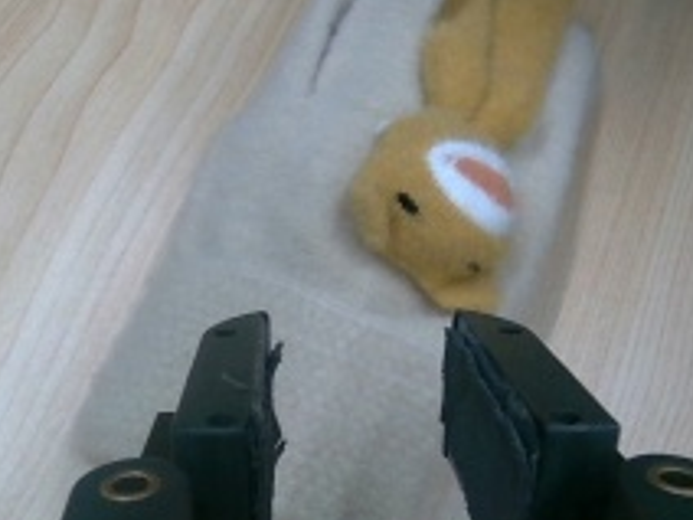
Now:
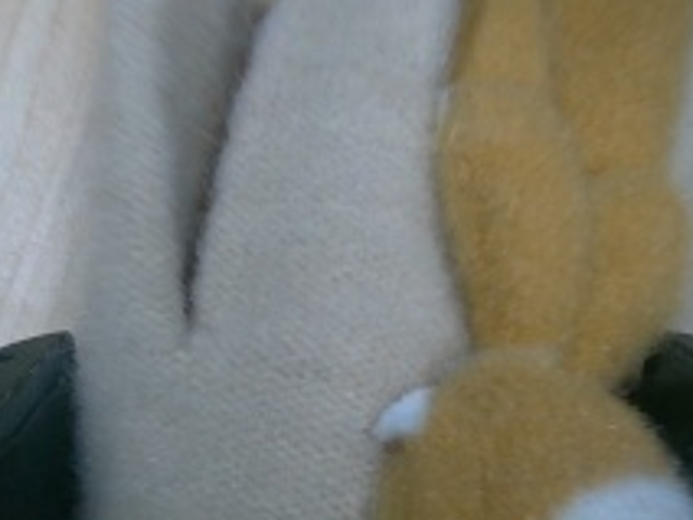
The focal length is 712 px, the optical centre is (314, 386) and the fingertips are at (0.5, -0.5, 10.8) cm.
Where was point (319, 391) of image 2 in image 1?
[357, 115]
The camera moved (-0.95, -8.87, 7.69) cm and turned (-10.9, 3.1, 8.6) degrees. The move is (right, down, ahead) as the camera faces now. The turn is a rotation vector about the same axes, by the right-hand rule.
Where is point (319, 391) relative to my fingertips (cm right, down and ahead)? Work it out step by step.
In image 1: (357, 115)
Lens distortion: small
With the camera's turn undone = (357, 115) rotated by (10.9, -3.1, -8.6) degrees = (265, -55)
Parallax in y = -55 - 391 = -446 px
Pixels from centre = -55 - 386 = -441 px
Depth = (focal length * move down - pixels from centre * move ahead) / parallax = (712 * (-8.87) - (-441) * 7.69) / (-446) = (-6315.44 - (-3391.29)) / (-446) = -2924.15 / (-446) = 6.6 cm
Right of the camera = (x - centre x) * depth / focal length = (319 - 314) * 6.6 / 712 = 0.0 cm
Down from the camera = (y - centre y) * depth / focal length = (391 - 386) * 6.6 / 712 = 0.0 cm
Offset = (right, down, depth) - fingertips = (0.0, 0.0, 6.6) - (0.5, -0.5, 10.8) = (-0.5, 0.5, -4.2) cm
Between the fingers? maybe
